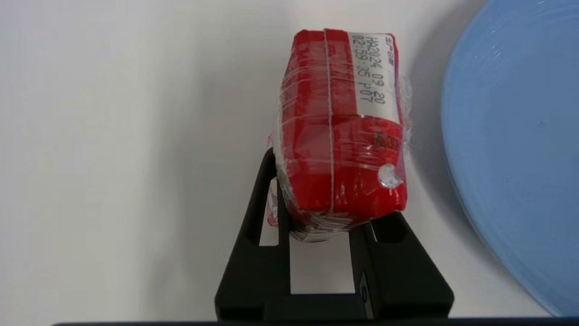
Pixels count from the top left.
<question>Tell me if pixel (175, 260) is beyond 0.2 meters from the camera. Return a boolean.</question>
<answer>false</answer>
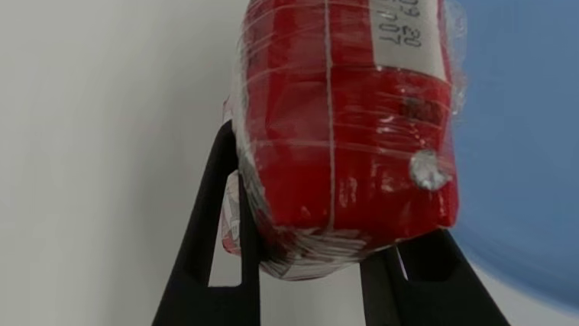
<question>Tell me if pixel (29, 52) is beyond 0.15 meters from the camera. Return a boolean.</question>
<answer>true</answer>
